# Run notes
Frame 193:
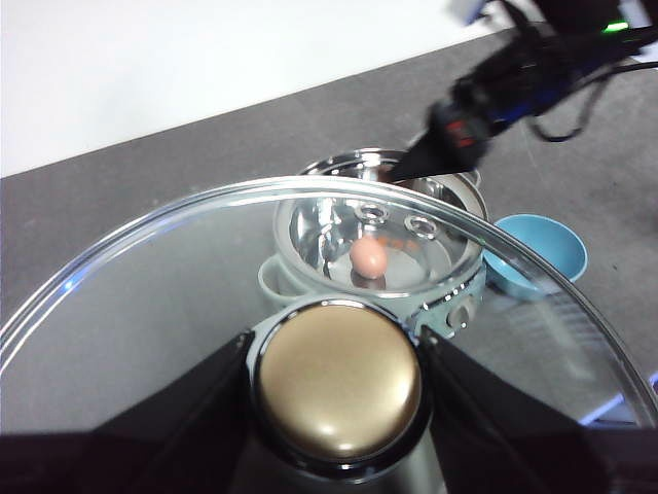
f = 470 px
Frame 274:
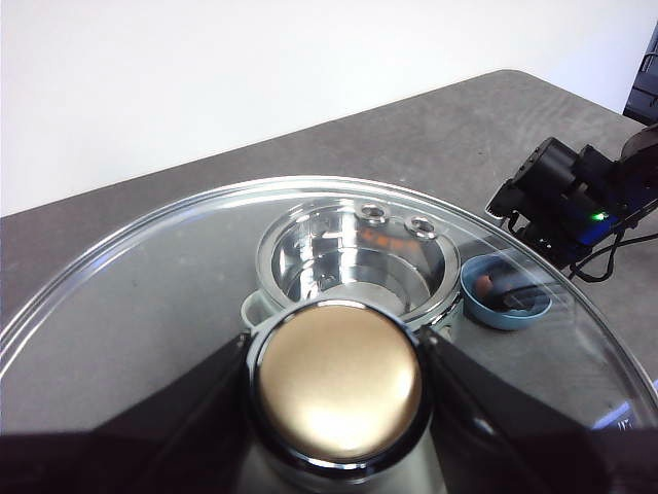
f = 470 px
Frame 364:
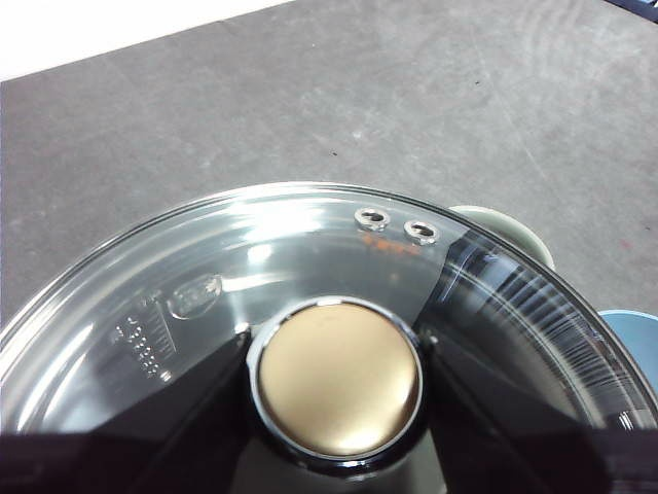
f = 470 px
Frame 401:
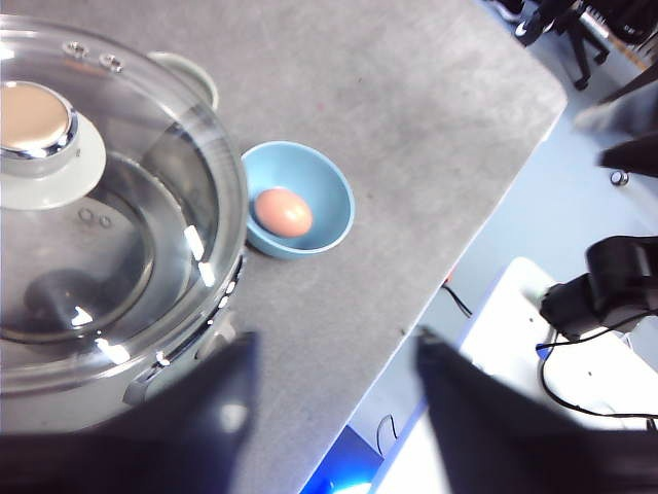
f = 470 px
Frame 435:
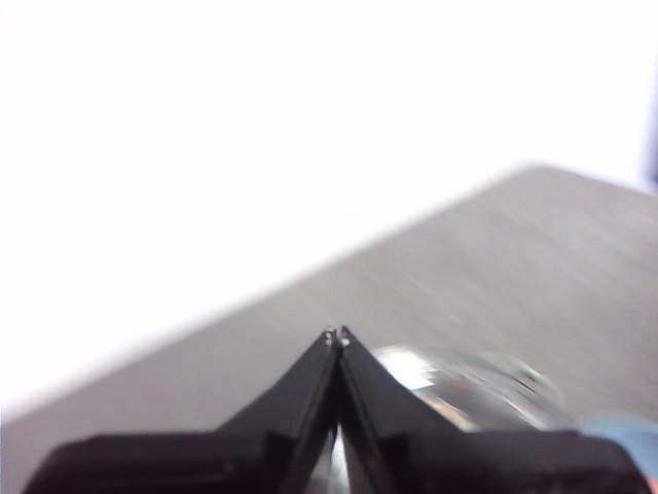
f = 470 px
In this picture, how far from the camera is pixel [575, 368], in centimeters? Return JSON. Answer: {"value_cm": 61.1}
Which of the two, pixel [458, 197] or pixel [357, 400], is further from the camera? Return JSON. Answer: {"value": "pixel [458, 197]"}
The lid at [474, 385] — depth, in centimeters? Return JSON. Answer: {"value_cm": 44.4}
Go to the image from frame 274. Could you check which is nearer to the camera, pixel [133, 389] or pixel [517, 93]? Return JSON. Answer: {"value": "pixel [133, 389]"}
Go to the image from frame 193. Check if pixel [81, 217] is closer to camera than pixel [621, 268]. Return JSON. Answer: {"value": false}
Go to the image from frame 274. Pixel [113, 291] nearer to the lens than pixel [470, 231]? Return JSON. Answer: {"value": true}
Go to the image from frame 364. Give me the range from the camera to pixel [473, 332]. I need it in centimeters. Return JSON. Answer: {"value_cm": 17.1}
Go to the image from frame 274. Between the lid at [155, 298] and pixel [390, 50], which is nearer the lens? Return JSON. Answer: {"value": "lid at [155, 298]"}
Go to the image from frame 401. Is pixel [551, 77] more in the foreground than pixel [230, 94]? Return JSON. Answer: {"value": false}
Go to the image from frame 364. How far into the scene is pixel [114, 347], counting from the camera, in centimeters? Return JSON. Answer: {"value_cm": 16.3}
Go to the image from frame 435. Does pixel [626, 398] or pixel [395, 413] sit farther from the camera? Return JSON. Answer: {"value": "pixel [626, 398]"}
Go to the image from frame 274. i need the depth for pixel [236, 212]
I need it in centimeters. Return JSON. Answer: {"value_cm": 19.3}
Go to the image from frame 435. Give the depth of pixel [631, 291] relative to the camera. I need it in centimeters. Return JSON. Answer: {"value_cm": 71.4}
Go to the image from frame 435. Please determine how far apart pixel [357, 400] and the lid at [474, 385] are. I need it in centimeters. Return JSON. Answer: {"value_cm": 39.0}
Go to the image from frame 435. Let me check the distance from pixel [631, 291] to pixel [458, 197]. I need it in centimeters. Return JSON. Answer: {"value_cm": 42.5}
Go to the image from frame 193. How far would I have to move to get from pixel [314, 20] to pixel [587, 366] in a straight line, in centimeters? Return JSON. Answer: {"value_cm": 88.1}
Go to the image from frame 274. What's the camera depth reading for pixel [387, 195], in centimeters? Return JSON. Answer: {"value_cm": 20.6}
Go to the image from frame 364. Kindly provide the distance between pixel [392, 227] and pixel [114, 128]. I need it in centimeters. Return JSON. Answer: {"value_cm": 37.3}
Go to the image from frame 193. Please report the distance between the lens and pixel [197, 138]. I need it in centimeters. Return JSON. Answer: {"value_cm": 87.4}
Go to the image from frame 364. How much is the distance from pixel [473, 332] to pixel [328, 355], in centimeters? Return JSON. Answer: {"value_cm": 8.5}
